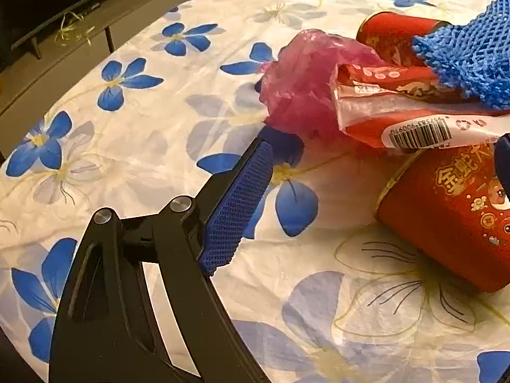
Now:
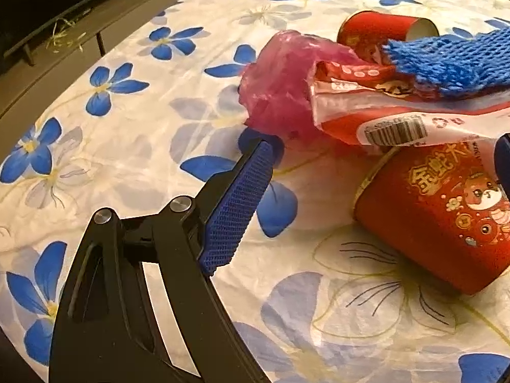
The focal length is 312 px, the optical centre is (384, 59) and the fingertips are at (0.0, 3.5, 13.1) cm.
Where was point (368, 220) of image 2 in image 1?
[391, 221]
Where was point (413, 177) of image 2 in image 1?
[439, 177]
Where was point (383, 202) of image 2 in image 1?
[406, 203]
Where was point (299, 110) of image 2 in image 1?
[322, 109]
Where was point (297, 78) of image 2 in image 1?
[320, 78]
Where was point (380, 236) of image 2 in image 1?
[402, 236]
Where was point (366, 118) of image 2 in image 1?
[390, 121]
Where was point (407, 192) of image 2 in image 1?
[433, 193]
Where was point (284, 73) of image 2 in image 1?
[308, 72]
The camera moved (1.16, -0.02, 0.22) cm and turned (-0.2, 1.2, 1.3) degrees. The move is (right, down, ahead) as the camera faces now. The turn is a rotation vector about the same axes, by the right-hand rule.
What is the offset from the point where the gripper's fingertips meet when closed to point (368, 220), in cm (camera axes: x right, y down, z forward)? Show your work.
Match in image 1: (391, 221)
Lens distortion: too large to triangulate
Depth ≈ 15.3 cm
Right of the camera ≈ -0.8 cm
Down from the camera ≈ 8.7 cm
Offset = (right, down, depth) − fingertips = (-0.8, 8.7, 15.3) − (0.0, 3.5, 13.1) = (-0.8, 5.2, 2.2) cm
If I closed now, would that point be between the fingertips? no
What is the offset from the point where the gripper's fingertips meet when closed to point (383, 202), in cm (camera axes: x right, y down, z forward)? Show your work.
Match in image 1: (406, 203)
Lens distortion: too large to triangulate
Depth ≈ 14.6 cm
Right of the camera ≈ -0.1 cm
Down from the camera ≈ 7.2 cm
Offset = (right, down, depth) − fingertips = (-0.1, 7.2, 14.6) − (0.0, 3.5, 13.1) = (-0.1, 3.7, 1.5) cm
If I closed now, would that point be between the fingertips? no
